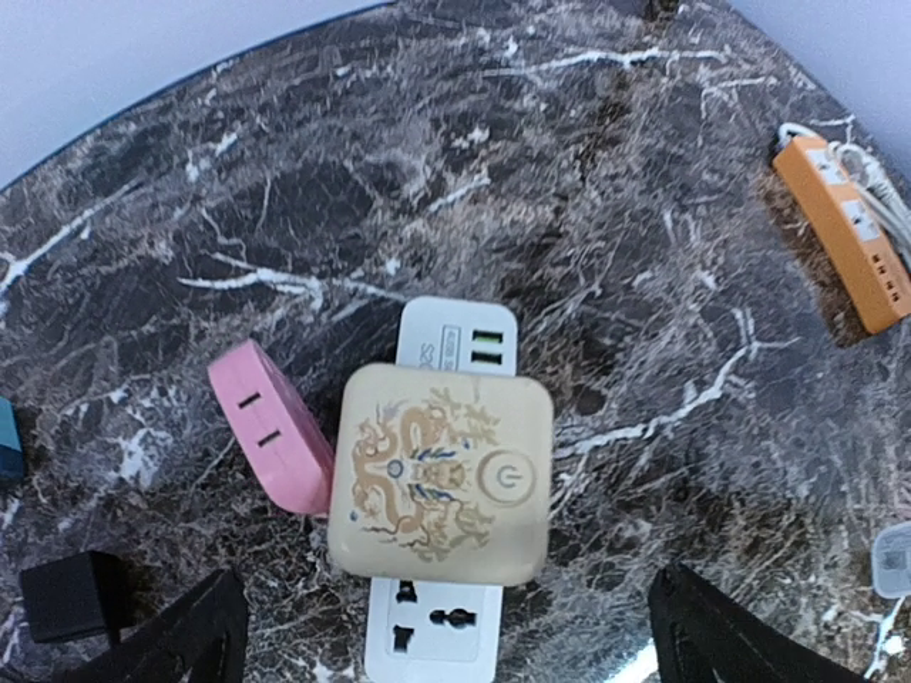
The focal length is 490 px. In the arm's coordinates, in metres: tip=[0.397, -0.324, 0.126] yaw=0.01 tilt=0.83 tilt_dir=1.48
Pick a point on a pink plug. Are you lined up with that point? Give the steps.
Pink plug: at (282, 441)
Where the gripper would land, going straight down: (446, 592)
Offset right in the image ≈ -0.044 m
Offset up in the image ≈ 0.038 m
Image right, in the arm's axes = (cos(yaw), sin(yaw)) = (cos(0.01), sin(0.01)) = (1.000, 0.010)
Image up, in the arm's axes = (-sin(yaw), cos(yaw)) = (-0.010, 1.000)
Move = offset right × image right + offset up × image up = -0.044 × (1.000, 0.010) + 0.038 × (-0.010, 1.000) = (-0.044, 0.038) m
Goal = tip + move = (0.397, -0.324) + (-0.044, 0.038) = (0.353, -0.286) m
Length of the move = √((-0.044)² + 0.038²) = 0.058 m
Lined up (within 0.02 m)? 0.058 ≥ 0.02, so no
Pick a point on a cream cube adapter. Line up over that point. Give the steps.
Cream cube adapter: at (441, 484)
Where the gripper would land, going straight down: (446, 592)
Offset right in the image ≈ -0.002 m
Offset up in the image ≈ 0.027 m
Image right, in the arm's axes = (cos(yaw), sin(yaw)) = (cos(0.01), sin(0.01)) = (1.000, 0.010)
Image up, in the arm's axes = (-sin(yaw), cos(yaw)) = (-0.010, 1.000)
Move = offset right × image right + offset up × image up = -0.002 × (1.000, 0.010) + 0.027 × (-0.010, 1.000) = (-0.002, 0.027) m
Goal = tip + move = (0.397, -0.324) + (-0.002, 0.027) = (0.395, -0.297) m
Length of the move = √((-0.002)² + 0.027²) = 0.027 m
Already lined up (within 0.02 m)? 0.027 ≥ 0.02, so no
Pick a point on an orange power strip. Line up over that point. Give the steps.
Orange power strip: at (859, 248)
Where the gripper would land, going straight down: (446, 592)
Offset right in the image ≈ 0.300 m
Offset up in the image ≈ 0.171 m
Image right, in the arm's axes = (cos(yaw), sin(yaw)) = (cos(0.01), sin(0.01)) = (1.000, 0.010)
Image up, in the arm's axes = (-sin(yaw), cos(yaw)) = (-0.010, 1.000)
Move = offset right × image right + offset up × image up = 0.300 × (1.000, 0.010) + 0.171 × (-0.010, 1.000) = (0.298, 0.174) m
Goal = tip + move = (0.397, -0.324) + (0.298, 0.174) = (0.695, -0.150) m
Length of the move = √(0.298² + 0.174²) = 0.345 m
Already lined up (within 0.02 m)? 0.345 ≥ 0.02, so no
